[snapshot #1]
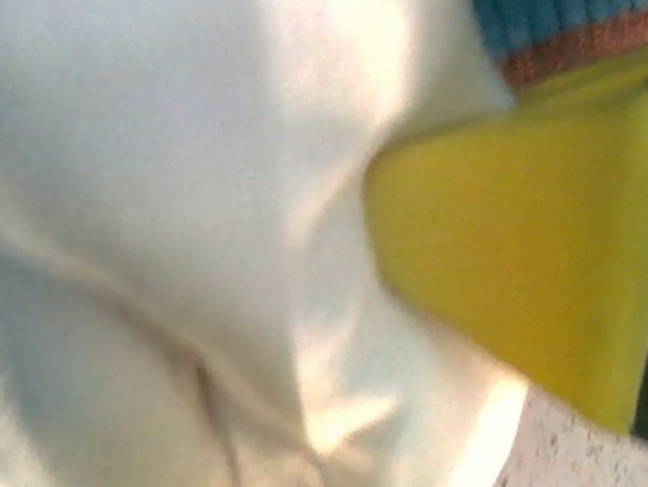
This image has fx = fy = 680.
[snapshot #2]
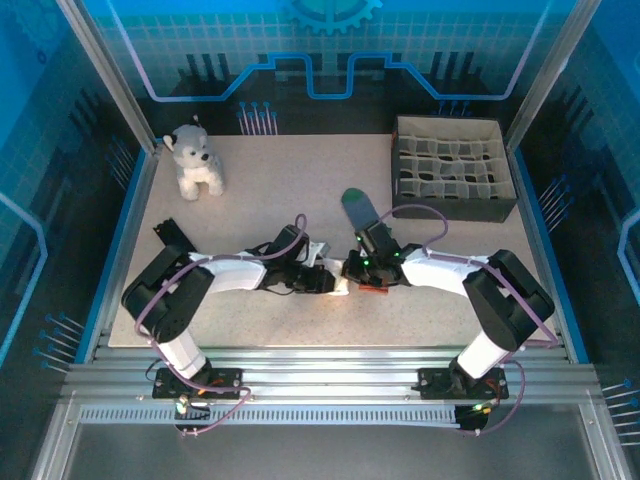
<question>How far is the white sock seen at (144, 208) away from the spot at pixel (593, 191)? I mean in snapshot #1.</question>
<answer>1.8in.</answer>
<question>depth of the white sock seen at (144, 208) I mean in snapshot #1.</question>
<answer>2.9in.</answer>
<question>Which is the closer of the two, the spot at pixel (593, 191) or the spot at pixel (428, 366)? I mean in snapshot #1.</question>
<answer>The spot at pixel (593, 191).</answer>
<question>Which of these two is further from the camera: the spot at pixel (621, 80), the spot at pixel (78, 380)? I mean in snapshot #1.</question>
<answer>The spot at pixel (78, 380).</answer>
